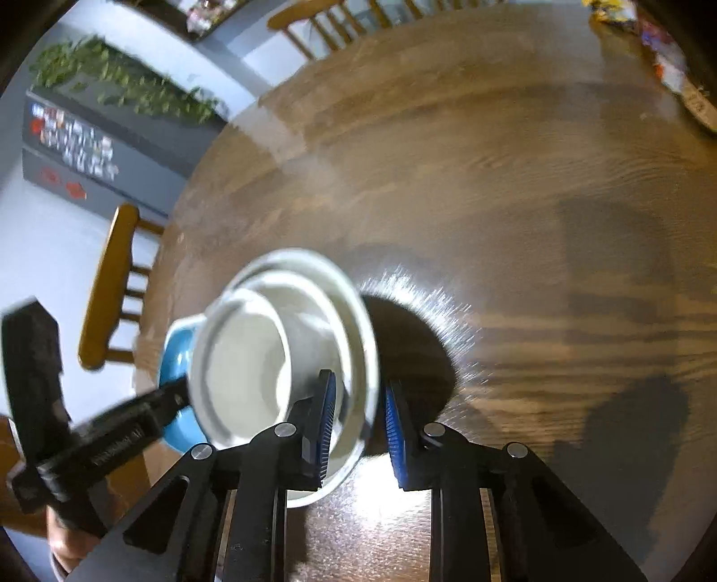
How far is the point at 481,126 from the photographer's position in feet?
0.546

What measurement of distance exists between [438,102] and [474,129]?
0.058 meters

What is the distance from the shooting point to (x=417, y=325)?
0.158 metres

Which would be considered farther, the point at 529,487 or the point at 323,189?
the point at 323,189

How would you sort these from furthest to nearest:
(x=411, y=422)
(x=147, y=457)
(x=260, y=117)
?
(x=260, y=117), (x=147, y=457), (x=411, y=422)

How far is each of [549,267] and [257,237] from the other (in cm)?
25.9

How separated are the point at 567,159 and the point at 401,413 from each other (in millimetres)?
191

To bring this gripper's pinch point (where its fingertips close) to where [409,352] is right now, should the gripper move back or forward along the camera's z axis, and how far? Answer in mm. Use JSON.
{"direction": "forward", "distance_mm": 27}

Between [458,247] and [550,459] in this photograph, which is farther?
[458,247]

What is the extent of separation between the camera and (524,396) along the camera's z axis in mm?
116

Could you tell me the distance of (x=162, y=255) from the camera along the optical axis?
463 millimetres

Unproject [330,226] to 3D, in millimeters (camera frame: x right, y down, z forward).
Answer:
(-21, -66, 216)

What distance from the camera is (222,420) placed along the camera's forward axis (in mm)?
141

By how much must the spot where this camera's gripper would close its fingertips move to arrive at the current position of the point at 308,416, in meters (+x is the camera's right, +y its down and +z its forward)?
(-0.017, 0.000, -0.042)

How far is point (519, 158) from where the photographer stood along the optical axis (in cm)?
14.6

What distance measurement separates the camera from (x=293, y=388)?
105 millimetres

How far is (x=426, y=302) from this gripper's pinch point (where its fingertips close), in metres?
0.064

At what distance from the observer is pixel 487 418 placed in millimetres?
123

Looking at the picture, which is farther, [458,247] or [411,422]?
[458,247]

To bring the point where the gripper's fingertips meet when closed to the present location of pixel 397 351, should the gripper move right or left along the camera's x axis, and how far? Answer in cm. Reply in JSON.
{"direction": "right", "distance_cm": 2.3}

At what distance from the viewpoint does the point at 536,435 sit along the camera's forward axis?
0.351ft

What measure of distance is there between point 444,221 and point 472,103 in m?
0.130

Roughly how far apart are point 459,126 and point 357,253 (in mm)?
137

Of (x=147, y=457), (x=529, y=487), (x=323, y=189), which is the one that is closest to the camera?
(x=529, y=487)

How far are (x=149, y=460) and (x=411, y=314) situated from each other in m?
0.486

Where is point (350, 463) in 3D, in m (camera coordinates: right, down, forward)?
(-0.002, 0.063, 0.100)

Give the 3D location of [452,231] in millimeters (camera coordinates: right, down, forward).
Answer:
(60, -47, 161)
